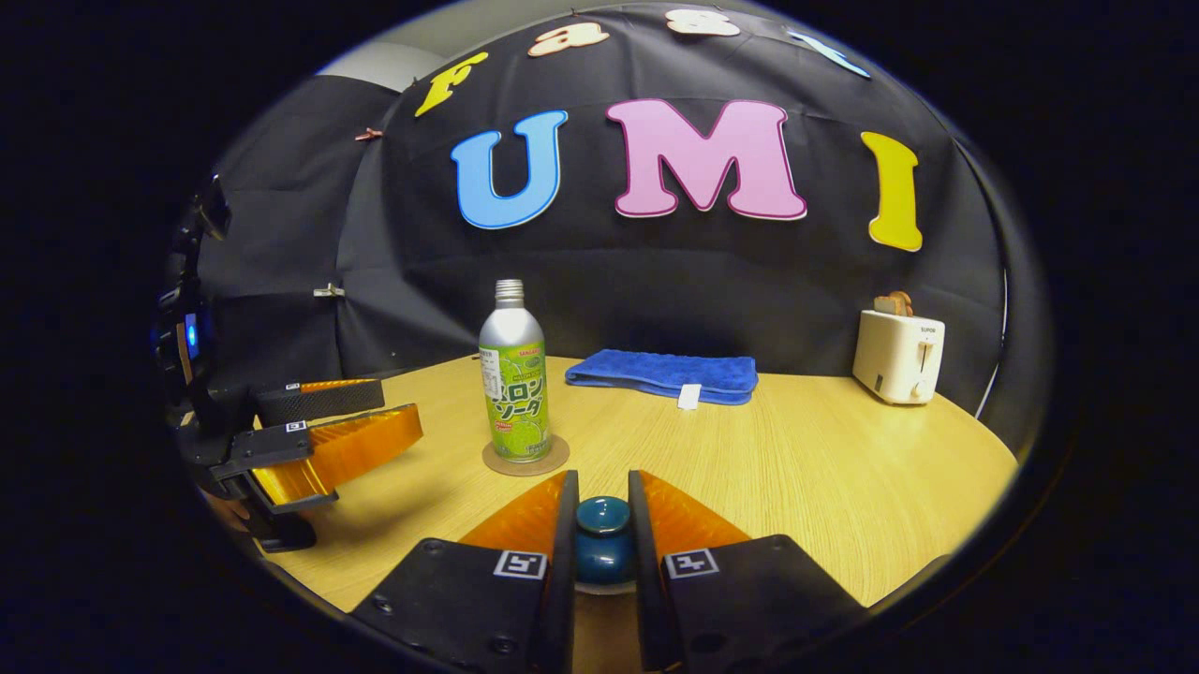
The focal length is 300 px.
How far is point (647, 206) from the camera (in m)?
0.55
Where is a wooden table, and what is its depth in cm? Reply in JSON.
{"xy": [824, 468], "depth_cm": 23.2}
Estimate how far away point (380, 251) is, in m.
0.66
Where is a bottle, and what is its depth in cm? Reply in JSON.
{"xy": [513, 374], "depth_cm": 27.5}
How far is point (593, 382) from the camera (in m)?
0.59
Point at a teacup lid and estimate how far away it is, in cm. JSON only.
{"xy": [603, 548], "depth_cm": 8.6}
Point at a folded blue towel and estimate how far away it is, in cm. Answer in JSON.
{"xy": [665, 373], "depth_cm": 58.7}
